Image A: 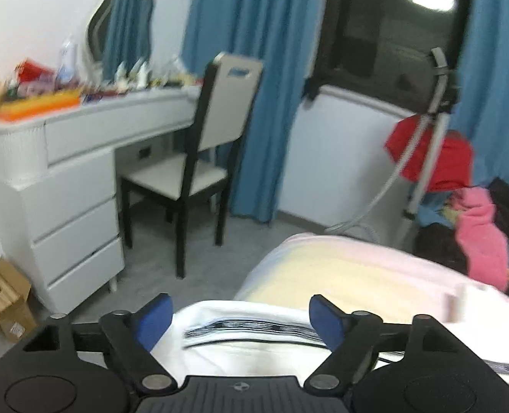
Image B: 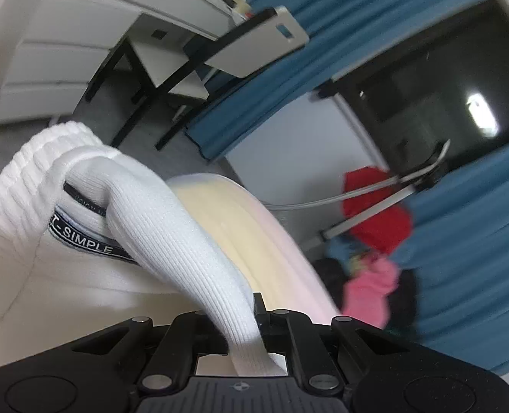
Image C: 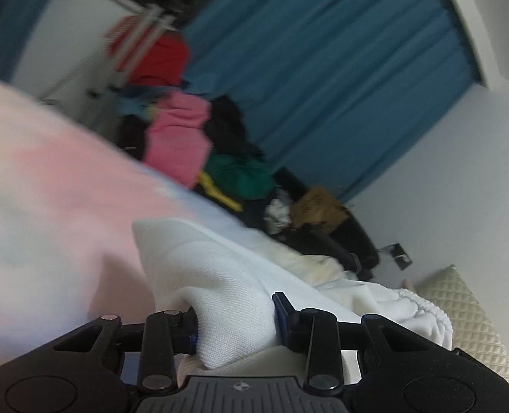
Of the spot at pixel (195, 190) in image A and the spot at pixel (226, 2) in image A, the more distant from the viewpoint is the spot at pixel (226, 2) in image A.
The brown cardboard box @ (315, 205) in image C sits 171 cm from the camera.
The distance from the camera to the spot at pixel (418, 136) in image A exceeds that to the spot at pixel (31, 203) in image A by 40 cm.
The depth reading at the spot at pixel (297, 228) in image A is 185 cm.
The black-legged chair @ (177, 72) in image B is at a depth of 101 cm.
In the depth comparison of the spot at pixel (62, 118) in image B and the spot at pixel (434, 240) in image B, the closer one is the spot at pixel (62, 118) in image B.
